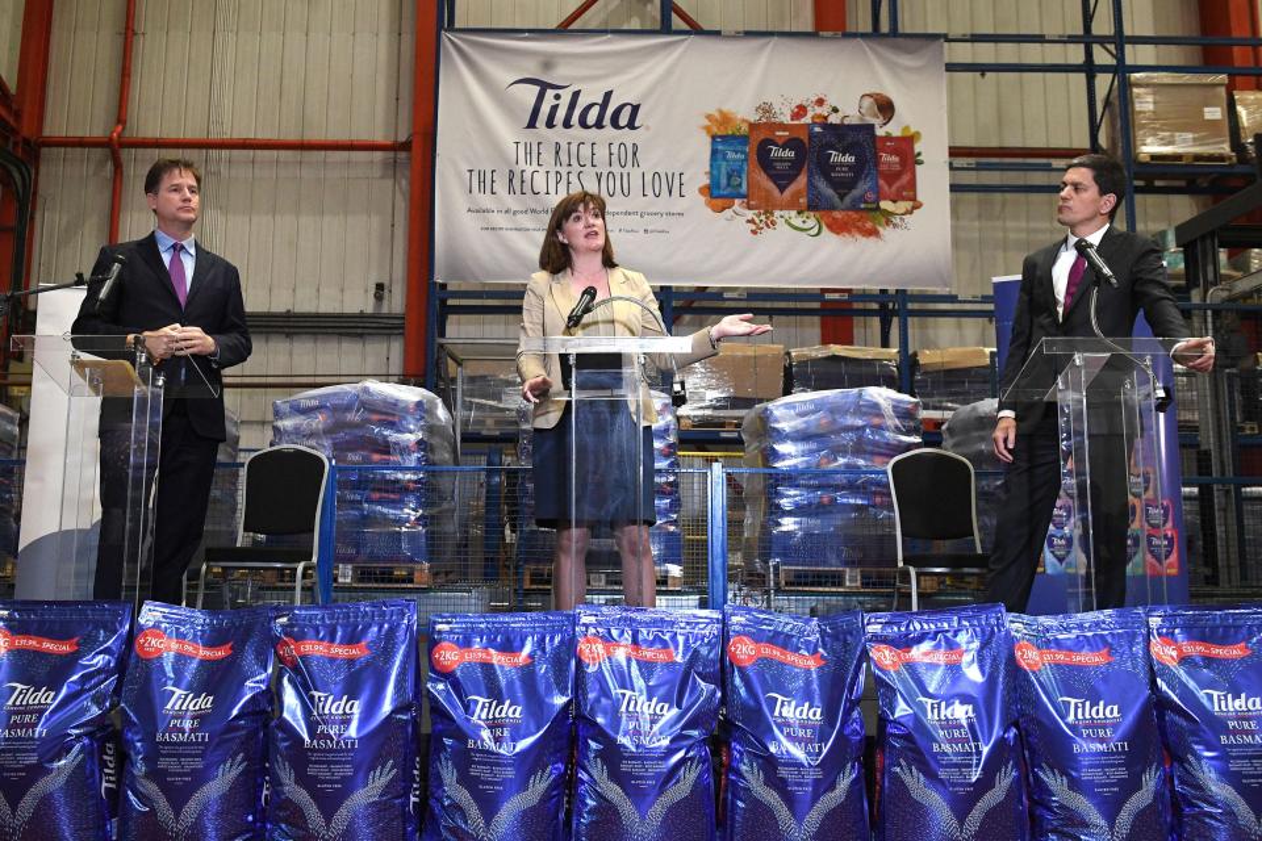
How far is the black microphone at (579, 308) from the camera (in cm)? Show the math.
Opposite edges: (595, 287), (569, 331)
Real span across the line of sight ≈ 13.3 cm
Span in the image = √((595 - 569)² + (331 - 287)²) = 51 px
Focal length ≈ 1150 px
Depth = focal length × real span / span in the image = 1150 × 13.3 / 51 = 299.9 cm
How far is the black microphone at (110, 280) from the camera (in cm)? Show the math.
Opposite edges: (122, 254), (98, 307)
Real span across the line of sight ≈ 13.8 cm
Span in the image = √((122 - 98)² + (307 - 254)²) = 58 px
Depth = focal length × real span / span in the image = 1150 × 13.8 / 58 = 273.6 cm
